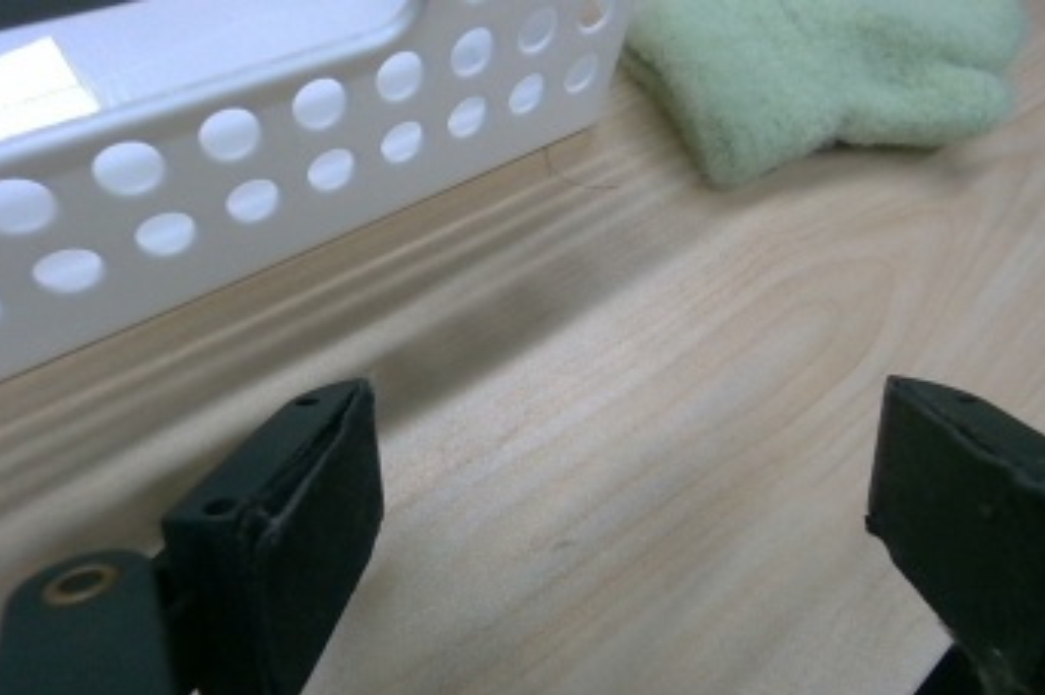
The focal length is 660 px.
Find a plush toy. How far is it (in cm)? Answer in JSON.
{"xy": [778, 77], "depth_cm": 18.8}
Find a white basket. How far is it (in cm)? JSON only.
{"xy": [108, 214], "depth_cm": 9.9}
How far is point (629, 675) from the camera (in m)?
0.110
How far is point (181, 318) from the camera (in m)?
0.125
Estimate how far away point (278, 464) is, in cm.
6.8
